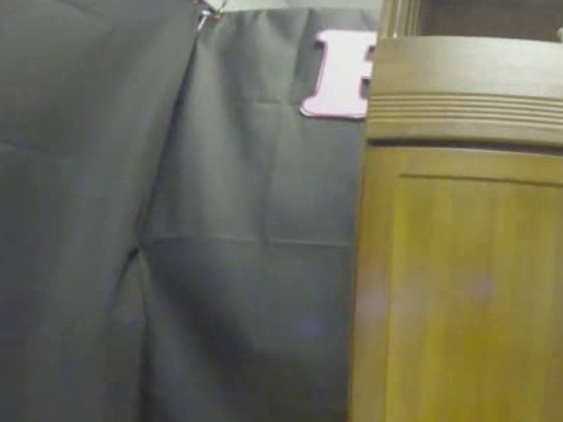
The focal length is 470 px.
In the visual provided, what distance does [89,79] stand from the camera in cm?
97.1

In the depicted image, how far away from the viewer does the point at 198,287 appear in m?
1.051

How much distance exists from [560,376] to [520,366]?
4.5 centimetres

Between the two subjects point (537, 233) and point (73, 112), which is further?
point (73, 112)

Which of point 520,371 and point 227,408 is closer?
point 520,371

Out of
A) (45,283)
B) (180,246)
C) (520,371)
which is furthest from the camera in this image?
(180,246)

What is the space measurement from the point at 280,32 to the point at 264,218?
634 mm

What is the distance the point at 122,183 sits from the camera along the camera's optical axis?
3.368ft

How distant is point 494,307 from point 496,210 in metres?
0.113

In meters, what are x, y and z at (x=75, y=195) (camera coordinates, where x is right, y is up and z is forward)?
(-0.440, 0.065, 0.912)

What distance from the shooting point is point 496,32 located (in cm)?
84.4

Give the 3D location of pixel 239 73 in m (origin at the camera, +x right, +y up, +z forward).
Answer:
(-0.139, 0.432, 1.226)

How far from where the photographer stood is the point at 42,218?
0.837 meters

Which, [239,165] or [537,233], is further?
[239,165]

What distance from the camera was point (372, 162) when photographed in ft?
1.569

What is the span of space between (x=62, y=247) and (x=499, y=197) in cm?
80.0

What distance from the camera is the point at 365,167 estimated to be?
481mm

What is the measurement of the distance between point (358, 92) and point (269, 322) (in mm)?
684

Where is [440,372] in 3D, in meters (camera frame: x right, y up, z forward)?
(0.156, -0.182, 0.409)

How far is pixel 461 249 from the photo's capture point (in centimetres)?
42.6

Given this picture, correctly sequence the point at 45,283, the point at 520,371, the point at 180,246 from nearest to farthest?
the point at 520,371 < the point at 45,283 < the point at 180,246

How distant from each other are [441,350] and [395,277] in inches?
3.82

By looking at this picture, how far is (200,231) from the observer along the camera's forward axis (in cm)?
108.9
